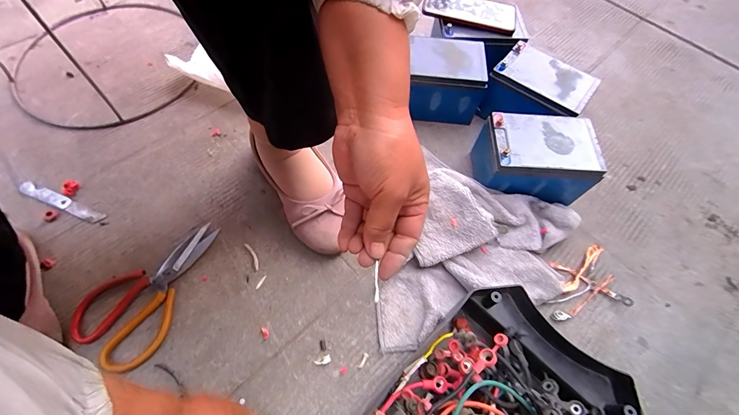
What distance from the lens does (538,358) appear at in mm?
388

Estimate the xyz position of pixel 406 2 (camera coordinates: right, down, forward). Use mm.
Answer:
(26, -144, 235)

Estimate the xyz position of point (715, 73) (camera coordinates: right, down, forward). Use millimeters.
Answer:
(746, -290, 720)

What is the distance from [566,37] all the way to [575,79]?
279 mm

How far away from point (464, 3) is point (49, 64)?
77.0 centimetres

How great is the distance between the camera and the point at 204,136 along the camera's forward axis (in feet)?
1.853

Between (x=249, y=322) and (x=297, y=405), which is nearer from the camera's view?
(x=297, y=405)

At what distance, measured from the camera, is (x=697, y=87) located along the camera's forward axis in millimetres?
690

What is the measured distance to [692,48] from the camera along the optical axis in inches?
29.40

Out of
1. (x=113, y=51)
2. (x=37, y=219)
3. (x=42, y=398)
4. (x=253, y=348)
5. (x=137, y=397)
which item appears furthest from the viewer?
(x=113, y=51)

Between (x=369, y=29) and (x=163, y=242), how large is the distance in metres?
0.419

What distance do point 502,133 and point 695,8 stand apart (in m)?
0.840

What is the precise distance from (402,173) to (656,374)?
0.464 m

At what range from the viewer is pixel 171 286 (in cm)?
44.4

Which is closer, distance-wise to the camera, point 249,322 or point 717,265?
point 249,322

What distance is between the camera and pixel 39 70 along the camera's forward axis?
2.008 feet

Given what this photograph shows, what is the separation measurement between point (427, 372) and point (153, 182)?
1.601 feet

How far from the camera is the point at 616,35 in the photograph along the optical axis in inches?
29.38

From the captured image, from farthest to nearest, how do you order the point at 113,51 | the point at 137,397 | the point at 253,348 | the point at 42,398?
the point at 113,51 > the point at 253,348 > the point at 137,397 > the point at 42,398

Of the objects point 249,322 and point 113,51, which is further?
point 113,51

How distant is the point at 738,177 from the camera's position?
0.597 m

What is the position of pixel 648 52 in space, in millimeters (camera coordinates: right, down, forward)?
(611, -340, 729)

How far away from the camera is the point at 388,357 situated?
42.2 cm
